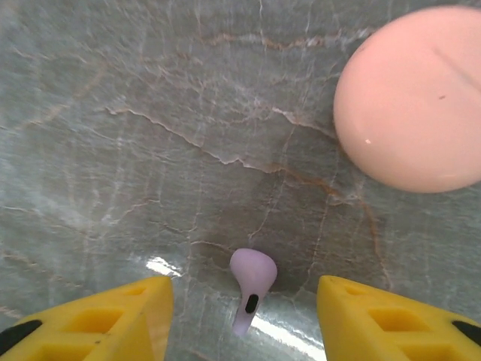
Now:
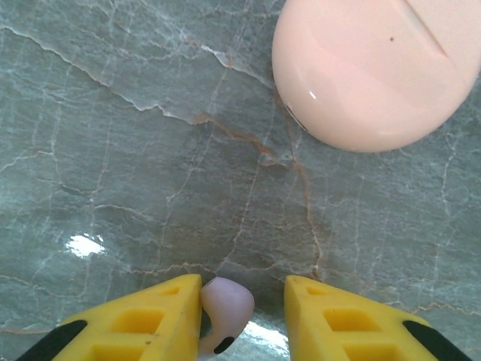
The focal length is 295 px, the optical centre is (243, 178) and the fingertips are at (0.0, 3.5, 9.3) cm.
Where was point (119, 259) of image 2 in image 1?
[211, 287]
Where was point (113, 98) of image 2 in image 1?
[204, 155]
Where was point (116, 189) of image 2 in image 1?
[207, 229]
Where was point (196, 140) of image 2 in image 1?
[271, 185]
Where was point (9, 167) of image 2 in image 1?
[129, 212]
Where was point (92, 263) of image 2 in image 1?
[189, 289]
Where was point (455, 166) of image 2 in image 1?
out of view
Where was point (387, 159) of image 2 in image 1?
[453, 195]
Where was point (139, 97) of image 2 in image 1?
[223, 153]
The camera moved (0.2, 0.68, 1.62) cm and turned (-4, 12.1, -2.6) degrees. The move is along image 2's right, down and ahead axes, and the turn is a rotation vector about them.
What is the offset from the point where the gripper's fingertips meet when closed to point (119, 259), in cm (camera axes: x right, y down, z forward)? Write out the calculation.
Match in image 1: (211, 287)
Lens distortion: small
Without the rotation = (211, 287) rotated by (4, -12.1, 2.6) degrees = (142, 266)
Shift in x = 142 - 119 = 23 px
Pixels from centre = 142 - 243 = -101 px
Depth = (focal length × move right - pixels from centre × move ahead) / shift = (295 × 0.2 - (-101) × 1.62) / 23 = (59 - (-163.62)) / 23 = 222.62 / 23 = 9.7 cm
Right of the camera = (x - centre x) × depth / focal length = (119 - 243) × 9.7 / 295 = -4.1 cm
Down from the camera = (y - centre y) × depth / focal length = (259 - 178) × 9.7 / 295 = 2.7 cm
From the fingertips = (right, down, depth) - fingertips = (-4.1, 2.7, 9.7) - (0.0, 3.5, 9.3) = (-4.1, -0.8, 0.4) cm
Between the fingers? maybe
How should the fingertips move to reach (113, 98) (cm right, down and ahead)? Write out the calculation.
Match in image 1: (204, 155)
Lens distortion: small
Without the rotation = (204, 155) rotated by (4, -12.1, 2.6) degrees = (139, 129)
Shift in y = 129 - 98 = 31 px
Pixels from centre = 129 - 178 = -49 px
Depth = (focal length × move down - pixels from centre × move ahead) / shift = (295 × 0.68 - (-49) × 1.62) / 31 = (200.6 - (-79.38)) / 31 = 279.98 / 31 = 9.0 cm
Right of the camera = (x - centre x) × depth / focal length = (113 - 243) × 9.0 / 295 = -4.0 cm
Down from the camera = (y - centre y) × depth / focal length = (98 - 178) × 9.0 / 295 = -2.4 cm
From the fingertips = (right, down, depth) - fingertips = (-4.0, -2.4, 9.0) - (0.0, 3.5, 9.3) = (-4.0, -5.9, -0.3) cm
Between the fingers? no
